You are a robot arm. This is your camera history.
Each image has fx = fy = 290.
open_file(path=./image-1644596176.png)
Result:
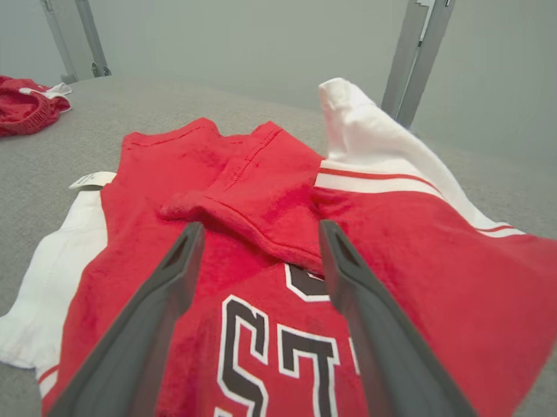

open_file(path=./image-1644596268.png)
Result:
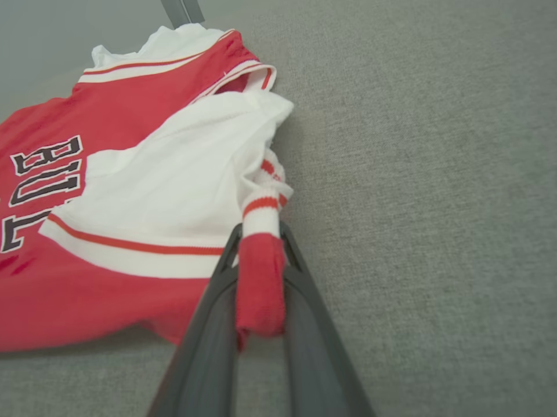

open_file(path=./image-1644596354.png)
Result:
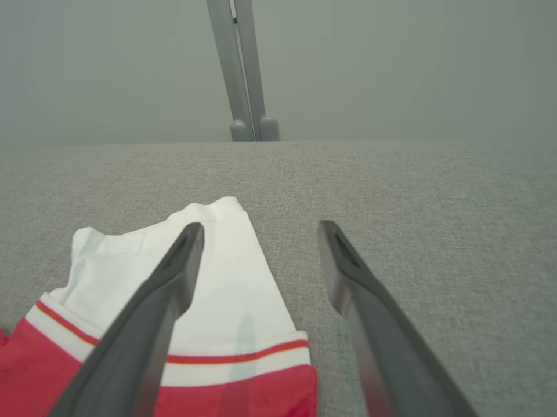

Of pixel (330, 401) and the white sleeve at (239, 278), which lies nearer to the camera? Pixel (330, 401).
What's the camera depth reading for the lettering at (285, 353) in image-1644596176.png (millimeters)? ~133 millimeters.
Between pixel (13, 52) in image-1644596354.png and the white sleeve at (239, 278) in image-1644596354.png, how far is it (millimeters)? ~789 millimeters.
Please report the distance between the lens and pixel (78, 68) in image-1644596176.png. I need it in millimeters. ~950 millimeters.
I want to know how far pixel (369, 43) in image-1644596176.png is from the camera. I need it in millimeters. ~582 millimeters.
